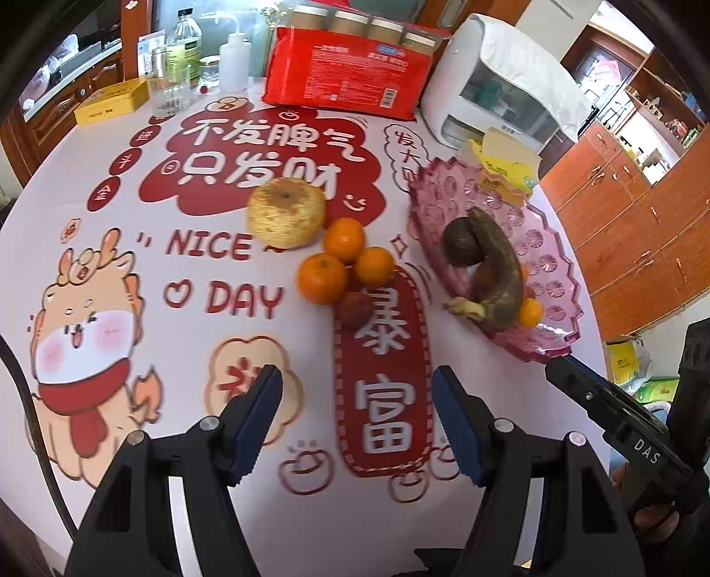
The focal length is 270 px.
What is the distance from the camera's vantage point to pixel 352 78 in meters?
0.346

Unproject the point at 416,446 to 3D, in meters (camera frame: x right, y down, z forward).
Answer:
(0.058, 0.132, 0.218)

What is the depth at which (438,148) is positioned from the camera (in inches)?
17.42

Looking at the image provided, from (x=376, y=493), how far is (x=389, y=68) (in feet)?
1.910

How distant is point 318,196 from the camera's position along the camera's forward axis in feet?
0.766

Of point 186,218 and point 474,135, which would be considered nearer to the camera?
point 186,218

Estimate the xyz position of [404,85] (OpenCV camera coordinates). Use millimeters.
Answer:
(93, -389, 374)

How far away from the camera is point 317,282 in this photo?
223 millimetres

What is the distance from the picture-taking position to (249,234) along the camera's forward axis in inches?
10.25

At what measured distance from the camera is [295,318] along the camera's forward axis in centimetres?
23.9

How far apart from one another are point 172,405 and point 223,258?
144 millimetres

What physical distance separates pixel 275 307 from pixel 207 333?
6.6 centimetres

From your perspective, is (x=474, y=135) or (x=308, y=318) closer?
(x=308, y=318)

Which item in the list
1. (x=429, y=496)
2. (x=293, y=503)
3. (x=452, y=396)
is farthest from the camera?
(x=429, y=496)

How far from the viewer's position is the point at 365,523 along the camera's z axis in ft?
0.580

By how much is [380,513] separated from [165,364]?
0.225 m

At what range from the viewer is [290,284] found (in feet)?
0.822

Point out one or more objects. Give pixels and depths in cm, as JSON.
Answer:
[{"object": "pear", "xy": [286, 212], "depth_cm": 21.6}, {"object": "printed table cover", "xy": [133, 275], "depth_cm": 20.6}, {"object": "browned banana", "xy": [499, 275], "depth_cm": 21.6}]
